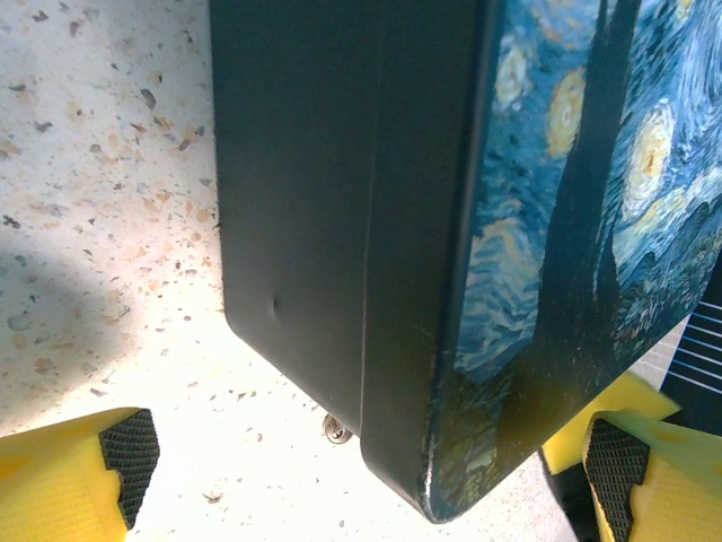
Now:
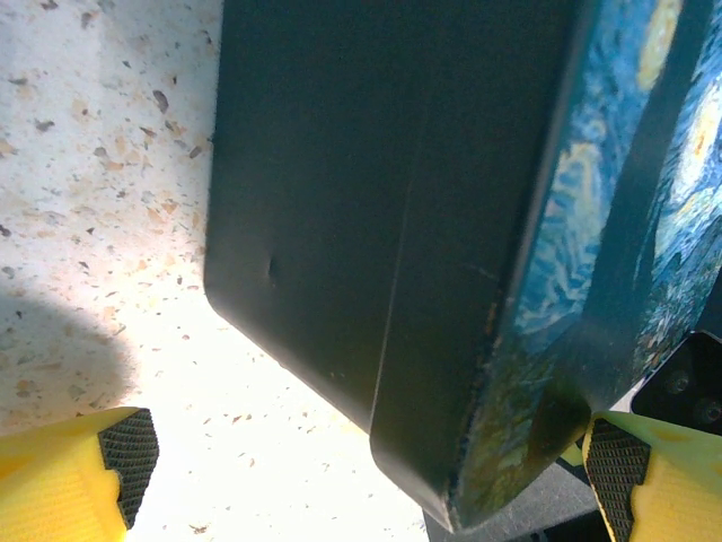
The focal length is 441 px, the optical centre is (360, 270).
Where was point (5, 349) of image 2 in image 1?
[22, 330]
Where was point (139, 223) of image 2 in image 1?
[136, 212]
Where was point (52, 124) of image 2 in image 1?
[50, 125]
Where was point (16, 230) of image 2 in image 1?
[24, 223]
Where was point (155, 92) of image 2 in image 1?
[142, 90]
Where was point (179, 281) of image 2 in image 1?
[178, 266]
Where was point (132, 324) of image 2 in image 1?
[136, 306]
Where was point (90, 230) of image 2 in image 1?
[92, 221]
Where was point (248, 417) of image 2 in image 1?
[253, 394]
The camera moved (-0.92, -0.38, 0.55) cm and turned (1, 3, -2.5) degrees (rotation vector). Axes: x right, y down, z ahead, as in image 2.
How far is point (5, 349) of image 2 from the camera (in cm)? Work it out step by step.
Match in image 1: (22, 330)
Lens distortion: small
Corrected for the turn = (22, 330) rotated by (-1, -3, 2.5) degrees = (-20, 325)
Disparity in x = -20 - 5 = -25 px
Pixels from centre = -20 - 360 = -380 px
Depth = (focal length × move right - pixels from centre × move ahead) / disparity = (441 × (-0.92) - (-380) × 0.55) / (-25) = (-405.72 - (-209)) / (-25) = -196.72 / (-25) = 7.9 cm
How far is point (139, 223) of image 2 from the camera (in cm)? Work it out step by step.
Match in image 1: (136, 212)
Lens distortion: small
Corrected for the turn = (136, 212) rotated by (-1, -3, 2.5) degrees = (109, 208)
Disparity in x = 109 - 139 = -30 px
Pixels from centre = 109 - 360 = -251 px
Depth = (focal length × move right - pixels from centre × move ahead) / disparity = (441 × (-0.92) - (-251) × 0.55) / (-30) = (-405.72 - (-138.05)) / (-30) = -267.67 / (-30) = 8.9 cm
